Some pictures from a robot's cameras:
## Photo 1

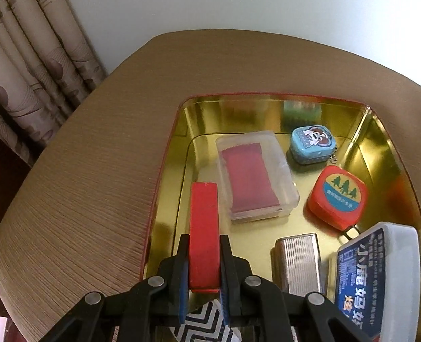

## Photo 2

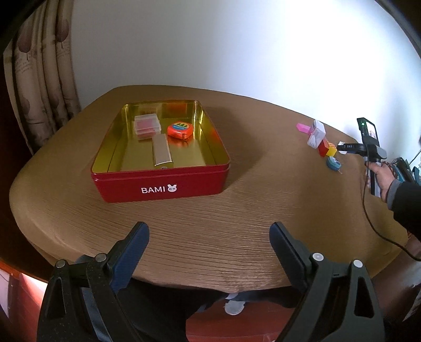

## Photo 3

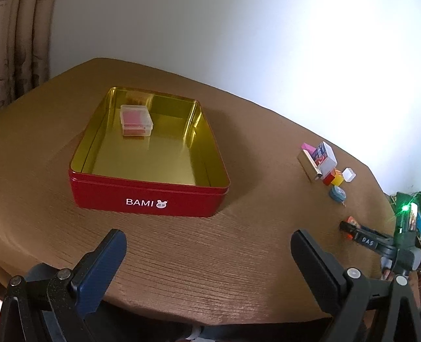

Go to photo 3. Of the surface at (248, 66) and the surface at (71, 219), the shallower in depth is the surface at (71, 219).
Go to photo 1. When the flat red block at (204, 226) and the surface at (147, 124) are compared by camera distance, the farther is the surface at (147, 124).
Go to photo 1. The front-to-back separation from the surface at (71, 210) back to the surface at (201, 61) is 14 centimeters.
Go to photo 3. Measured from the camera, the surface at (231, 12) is 39 centimeters away.
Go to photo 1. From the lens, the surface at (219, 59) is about 33 centimeters away.
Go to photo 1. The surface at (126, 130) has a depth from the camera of 25 centimeters.
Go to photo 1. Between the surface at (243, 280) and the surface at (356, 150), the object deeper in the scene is the surface at (356, 150).
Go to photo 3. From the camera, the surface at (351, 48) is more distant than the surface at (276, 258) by 14 centimeters.
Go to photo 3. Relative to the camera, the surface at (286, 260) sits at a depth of 25 centimeters.
